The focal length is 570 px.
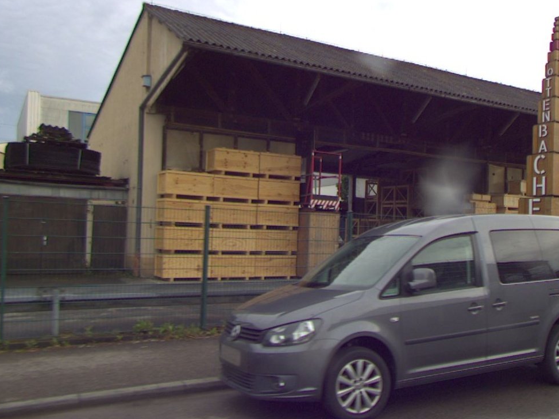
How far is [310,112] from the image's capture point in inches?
740

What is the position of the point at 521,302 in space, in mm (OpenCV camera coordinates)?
(2510, 924, 5662)

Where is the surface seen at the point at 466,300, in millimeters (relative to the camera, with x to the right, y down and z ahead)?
(1805, 843, 5305)

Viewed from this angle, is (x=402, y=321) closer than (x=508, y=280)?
Yes

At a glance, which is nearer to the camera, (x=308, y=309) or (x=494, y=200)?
(x=308, y=309)

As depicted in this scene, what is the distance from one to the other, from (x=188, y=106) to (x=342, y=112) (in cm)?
546

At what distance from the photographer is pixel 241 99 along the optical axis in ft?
58.0

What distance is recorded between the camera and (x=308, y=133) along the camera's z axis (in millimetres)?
16707

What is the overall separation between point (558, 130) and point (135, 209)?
1118 cm

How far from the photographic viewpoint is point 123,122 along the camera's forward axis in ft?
59.8

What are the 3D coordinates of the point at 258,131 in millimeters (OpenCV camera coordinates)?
(-608, -2286, 17493)

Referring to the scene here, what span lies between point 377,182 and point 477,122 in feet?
27.7

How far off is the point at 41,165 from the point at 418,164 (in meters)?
18.1

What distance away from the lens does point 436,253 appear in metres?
7.16

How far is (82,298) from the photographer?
25.6 feet

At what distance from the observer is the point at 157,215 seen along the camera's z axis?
51.5 feet

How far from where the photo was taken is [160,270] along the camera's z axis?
15281mm

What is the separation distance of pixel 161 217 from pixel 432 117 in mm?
9292

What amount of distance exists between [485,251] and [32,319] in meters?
6.47

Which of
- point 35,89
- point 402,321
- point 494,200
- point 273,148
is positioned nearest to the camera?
point 402,321

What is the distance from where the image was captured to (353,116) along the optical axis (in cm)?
1957

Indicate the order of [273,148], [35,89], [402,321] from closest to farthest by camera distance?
[402,321] → [273,148] → [35,89]

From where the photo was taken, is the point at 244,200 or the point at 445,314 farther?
the point at 244,200
